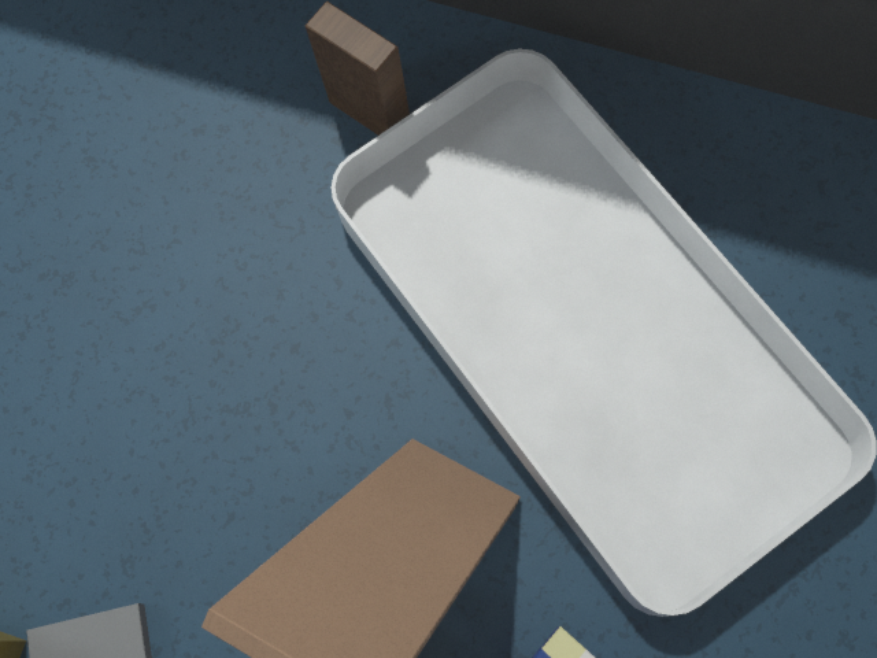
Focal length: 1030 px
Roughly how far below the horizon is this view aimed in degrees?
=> 73
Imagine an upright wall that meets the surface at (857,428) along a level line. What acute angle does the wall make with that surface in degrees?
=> 0
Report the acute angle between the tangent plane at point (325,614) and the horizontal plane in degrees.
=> 61
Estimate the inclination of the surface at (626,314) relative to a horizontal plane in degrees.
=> 0
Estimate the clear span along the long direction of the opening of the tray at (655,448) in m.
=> 0.328
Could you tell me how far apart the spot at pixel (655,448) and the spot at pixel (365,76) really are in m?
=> 0.279
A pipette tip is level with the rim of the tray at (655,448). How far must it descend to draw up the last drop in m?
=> 0.034
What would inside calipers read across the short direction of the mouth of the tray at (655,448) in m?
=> 0.160
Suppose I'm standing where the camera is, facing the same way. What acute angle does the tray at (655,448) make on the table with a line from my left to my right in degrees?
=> 54
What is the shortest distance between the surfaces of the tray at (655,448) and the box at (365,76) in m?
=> 0.007
